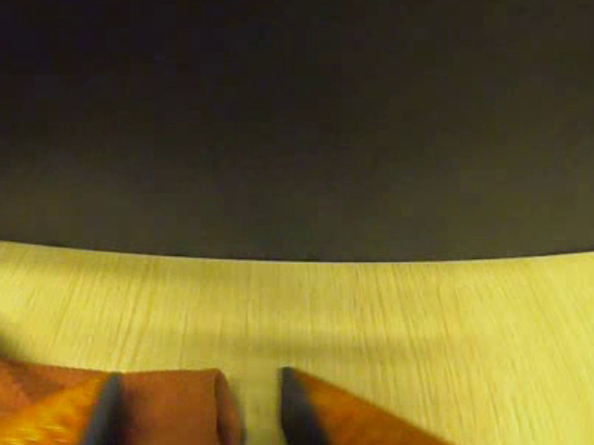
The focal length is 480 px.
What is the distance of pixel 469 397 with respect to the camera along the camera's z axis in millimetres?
214

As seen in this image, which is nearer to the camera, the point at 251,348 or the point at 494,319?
the point at 251,348

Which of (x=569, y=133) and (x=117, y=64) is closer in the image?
(x=117, y=64)

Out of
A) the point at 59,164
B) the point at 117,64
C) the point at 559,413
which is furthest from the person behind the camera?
the point at 559,413

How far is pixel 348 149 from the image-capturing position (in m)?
0.18

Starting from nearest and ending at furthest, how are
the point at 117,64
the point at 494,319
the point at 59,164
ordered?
the point at 117,64 < the point at 59,164 < the point at 494,319

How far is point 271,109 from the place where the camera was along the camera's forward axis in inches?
6.47

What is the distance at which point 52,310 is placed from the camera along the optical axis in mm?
223

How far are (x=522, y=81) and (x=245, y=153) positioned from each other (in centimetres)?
11.5

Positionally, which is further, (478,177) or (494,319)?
(494,319)

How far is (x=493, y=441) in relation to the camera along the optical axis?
194mm

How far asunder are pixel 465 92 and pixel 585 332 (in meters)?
0.20

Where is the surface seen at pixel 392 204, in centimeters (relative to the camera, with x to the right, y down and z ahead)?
(4.6, -0.9, 22.2)

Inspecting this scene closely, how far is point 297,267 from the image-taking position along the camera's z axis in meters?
0.27

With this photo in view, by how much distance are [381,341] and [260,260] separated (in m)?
0.09

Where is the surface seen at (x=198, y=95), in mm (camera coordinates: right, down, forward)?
(-34, -50, 156)

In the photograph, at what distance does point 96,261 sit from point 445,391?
0.676 feet

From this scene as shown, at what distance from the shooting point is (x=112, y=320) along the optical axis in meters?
0.23

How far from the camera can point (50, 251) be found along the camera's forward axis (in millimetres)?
252

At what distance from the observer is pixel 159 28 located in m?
0.13

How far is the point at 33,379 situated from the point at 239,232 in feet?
0.43

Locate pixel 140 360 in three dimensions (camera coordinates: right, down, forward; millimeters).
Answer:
(-72, 78, 212)

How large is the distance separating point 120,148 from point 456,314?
20.3cm
